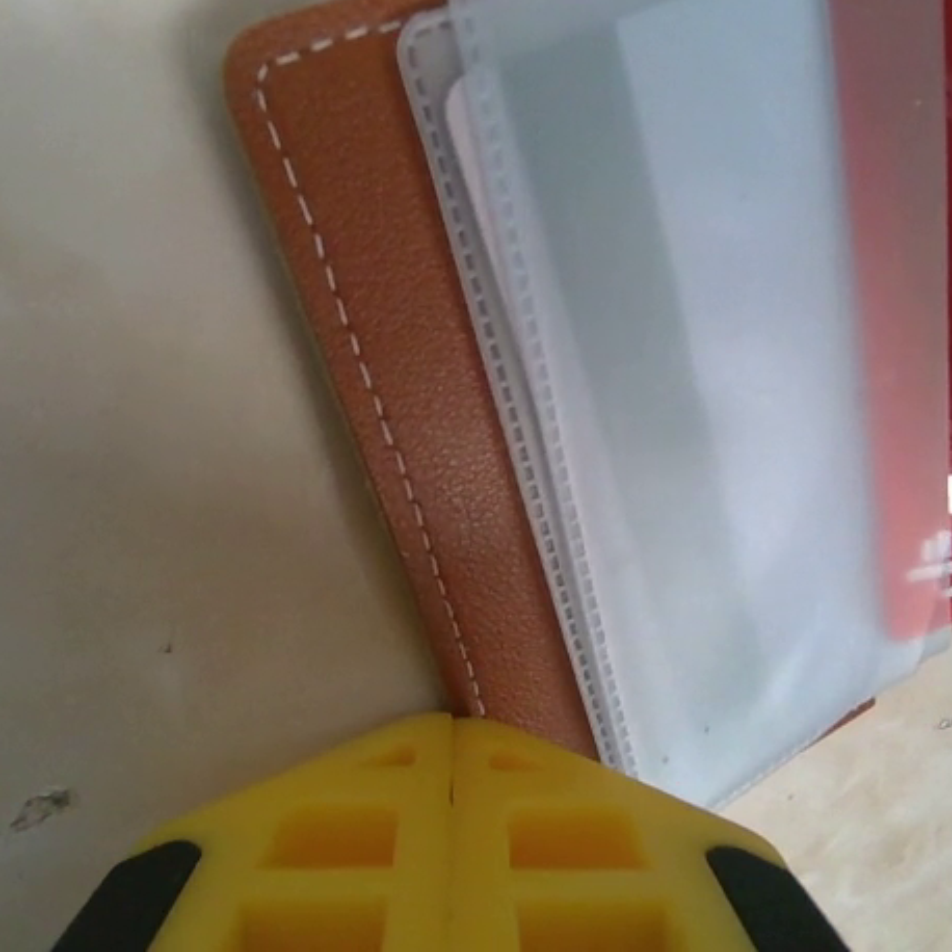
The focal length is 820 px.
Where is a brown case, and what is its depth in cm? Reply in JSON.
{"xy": [319, 104], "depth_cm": 6.5}
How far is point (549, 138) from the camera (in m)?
0.071
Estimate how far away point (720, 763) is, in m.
0.101
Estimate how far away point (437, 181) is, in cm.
6.9
